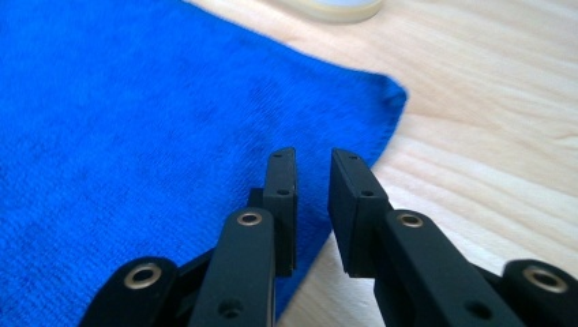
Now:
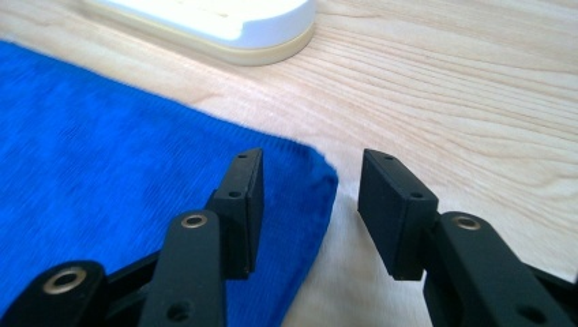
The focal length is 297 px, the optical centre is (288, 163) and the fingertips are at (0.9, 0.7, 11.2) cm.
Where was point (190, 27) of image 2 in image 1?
out of view
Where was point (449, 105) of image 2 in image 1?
[488, 75]
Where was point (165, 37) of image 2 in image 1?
out of view
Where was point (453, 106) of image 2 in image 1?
[492, 76]
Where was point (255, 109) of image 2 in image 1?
[332, 54]
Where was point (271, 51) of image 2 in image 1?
[349, 12]
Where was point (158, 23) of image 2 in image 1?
out of view
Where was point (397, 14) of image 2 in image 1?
[453, 2]
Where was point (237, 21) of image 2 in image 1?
out of view
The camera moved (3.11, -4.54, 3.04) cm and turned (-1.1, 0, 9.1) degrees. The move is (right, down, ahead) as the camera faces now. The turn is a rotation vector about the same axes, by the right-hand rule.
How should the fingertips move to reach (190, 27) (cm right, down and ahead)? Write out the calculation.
Same point in image 1: out of view, so can't triangulate
Estimated depth ~ 15.5 cm
Right of the camera = (x - centre x) * depth / focal length = (190 - 288) * 15.5 / 297 = -5.1 cm
Down from the camera = (y - centre y) * depth / focal length = (27 - 163) * 15.5 / 297 = -7.1 cm
Offset = (right, down, depth) - fingertips = (-5.1, -7.1, 15.5) - (0.9, 0.7, 11.2) = (-6.0, -7.8, 4.3) cm
Between the fingers? no
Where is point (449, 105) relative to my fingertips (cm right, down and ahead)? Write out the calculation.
Same point in image 1: (488, 75)
Lens distortion: small
Without the rotation = (488, 75) rotated by (1.1, 0, -9.1) degrees = (472, 38)
Shift in y = 38 - 105 = -67 px
Pixels from centre = 38 - 163 = -125 px
Depth = (focal length * move down - pixels from centre * move ahead) / shift = (297 * (-4.54) - (-125) * 3.04) / (-67) = (-1348.38 - (-380)) / (-67) = -968.38 / (-67) = 14.5 cm
Right of the camera = (x - centre x) * depth / focal length = (449 - 288) * 14.5 / 297 = 7.9 cm
Down from the camera = (y - centre y) * depth / focal length = (105 - 163) * 14.5 / 297 = -2.8 cm
Offset = (right, down, depth) - fingertips = (7.9, -2.8, 14.5) - (0.9, 0.7, 11.2) = (7.0, -3.5, 3.3) cm
Between the fingers? no
